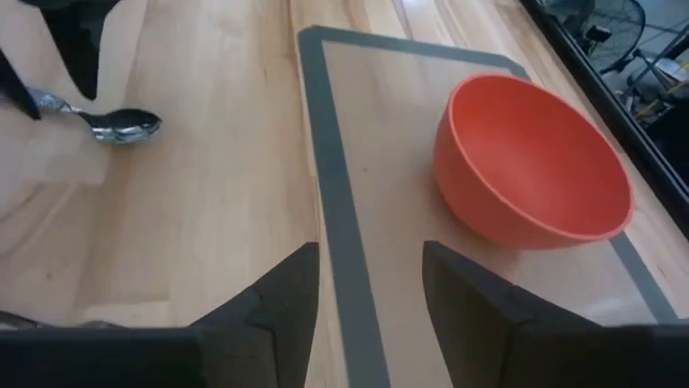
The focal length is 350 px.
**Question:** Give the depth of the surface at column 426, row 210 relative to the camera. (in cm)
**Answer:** 28.5

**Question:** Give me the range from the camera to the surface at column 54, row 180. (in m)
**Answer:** 0.218

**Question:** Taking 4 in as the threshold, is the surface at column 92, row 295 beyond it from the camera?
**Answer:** yes

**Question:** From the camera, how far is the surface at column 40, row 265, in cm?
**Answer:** 19.2

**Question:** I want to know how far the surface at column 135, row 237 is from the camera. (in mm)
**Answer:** 213

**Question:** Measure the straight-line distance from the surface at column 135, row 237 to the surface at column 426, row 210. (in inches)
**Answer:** 8.2

